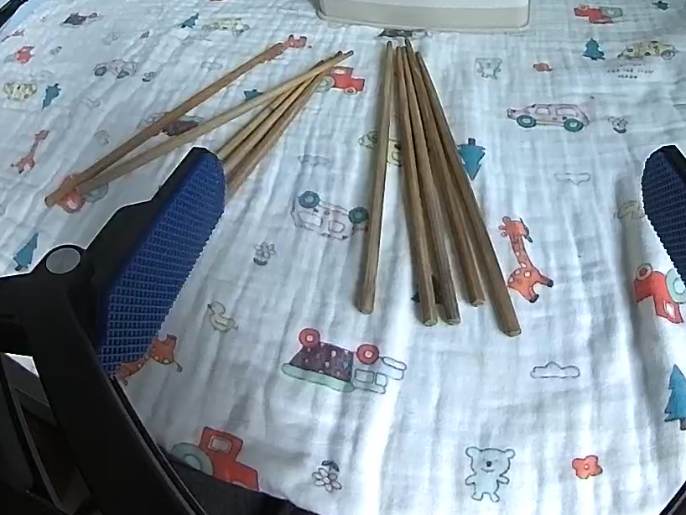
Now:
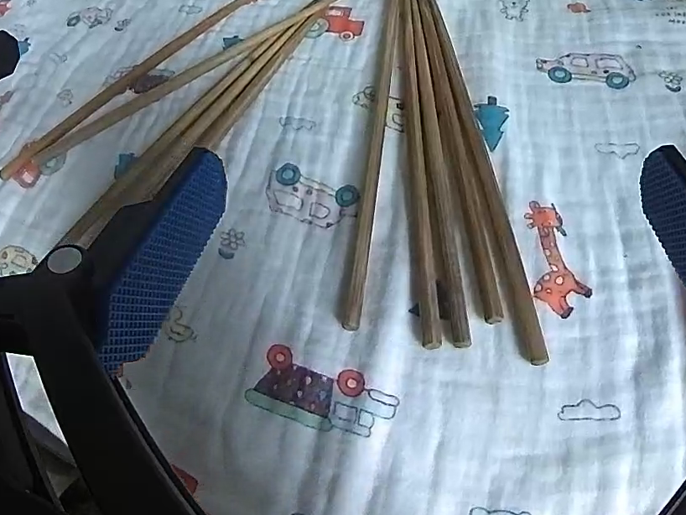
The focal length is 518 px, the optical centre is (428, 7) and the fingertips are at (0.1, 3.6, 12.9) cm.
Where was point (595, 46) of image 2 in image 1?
[555, 98]
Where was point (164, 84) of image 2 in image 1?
[195, 128]
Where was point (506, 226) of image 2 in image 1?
[484, 234]
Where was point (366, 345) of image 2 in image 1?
[378, 324]
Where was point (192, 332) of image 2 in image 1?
[234, 323]
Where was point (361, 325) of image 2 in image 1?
[375, 310]
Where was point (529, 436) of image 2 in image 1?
[509, 390]
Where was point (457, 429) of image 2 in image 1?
[452, 387]
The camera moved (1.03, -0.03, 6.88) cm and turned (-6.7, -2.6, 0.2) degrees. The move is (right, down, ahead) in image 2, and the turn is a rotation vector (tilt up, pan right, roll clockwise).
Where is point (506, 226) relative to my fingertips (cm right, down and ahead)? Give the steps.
In image 1: (484, 234)
Lens distortion: too large to triangulate
Depth ≈ 20.1 cm
Right of the camera ≈ 3.3 cm
Down from the camera ≈ 9.2 cm
From the fingertips = (right, down, depth) − fingertips = (3.3, 9.2, 20.1) − (0.1, 3.6, 12.9) = (3.2, 5.6, 7.2) cm
Between the fingers? no
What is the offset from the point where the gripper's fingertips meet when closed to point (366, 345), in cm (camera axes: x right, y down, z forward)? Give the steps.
In image 1: (378, 324)
Lens distortion: significant, but it mostly cancels in the depth
With the camera's turn undone = (378, 324) rotated by (6.7, 2.6, -0.2) degrees = (405, 245)
Shift in y = 245 − 345 = -100 px
Pixels from centre = 245 − 7 = 238 px
Depth = (focal length × move down − pixels from centre × move ahead) / shift = (518 × (-0.03) − 238 × 6.88) / (-100) = (-15.54 − 1637.44) / (-100) = -1652.98 / (-100) = 16.5 cm
Right of the camera ≈ -2.4 cm
Down from the camera ≈ 12.8 cm
From the fingertips = (right, down, depth) − fingertips = (-2.4, 12.8, 16.5) − (0.1, 3.6, 12.9) = (-2.5, 9.2, 3.6) cm
Between the fingers? no
